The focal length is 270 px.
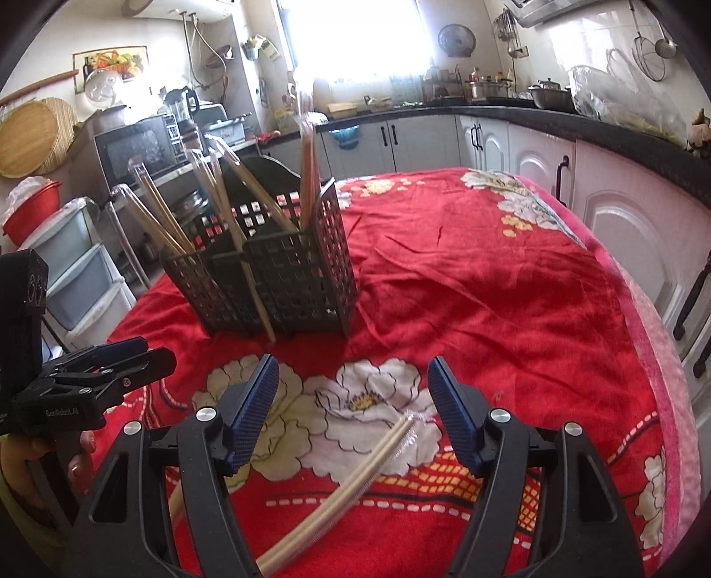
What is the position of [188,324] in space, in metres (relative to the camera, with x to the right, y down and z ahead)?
(-0.214, 0.042, 0.305)

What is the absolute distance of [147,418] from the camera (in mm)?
192

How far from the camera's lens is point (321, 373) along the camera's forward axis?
0.212m

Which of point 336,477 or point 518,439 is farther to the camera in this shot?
point 336,477

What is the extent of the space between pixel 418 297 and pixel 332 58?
91.20 inches

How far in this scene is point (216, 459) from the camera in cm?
5.7

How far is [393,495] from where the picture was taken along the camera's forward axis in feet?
0.402

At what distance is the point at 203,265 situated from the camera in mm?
221

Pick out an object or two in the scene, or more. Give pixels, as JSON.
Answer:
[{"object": "clear plastic sleeve", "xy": [356, 480]}]

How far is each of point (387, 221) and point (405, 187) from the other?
0.516 ft

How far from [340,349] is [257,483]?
0.131 meters

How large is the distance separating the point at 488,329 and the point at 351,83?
7.291ft

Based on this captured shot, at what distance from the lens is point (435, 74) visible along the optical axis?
4.769 ft

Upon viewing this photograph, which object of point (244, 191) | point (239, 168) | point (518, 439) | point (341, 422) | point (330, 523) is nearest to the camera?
point (518, 439)

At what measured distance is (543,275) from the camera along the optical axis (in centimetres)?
21.7

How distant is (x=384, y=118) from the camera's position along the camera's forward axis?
4.465ft

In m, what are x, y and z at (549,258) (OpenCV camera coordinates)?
(0.205, -0.035, 0.230)

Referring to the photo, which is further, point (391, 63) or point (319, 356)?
point (391, 63)
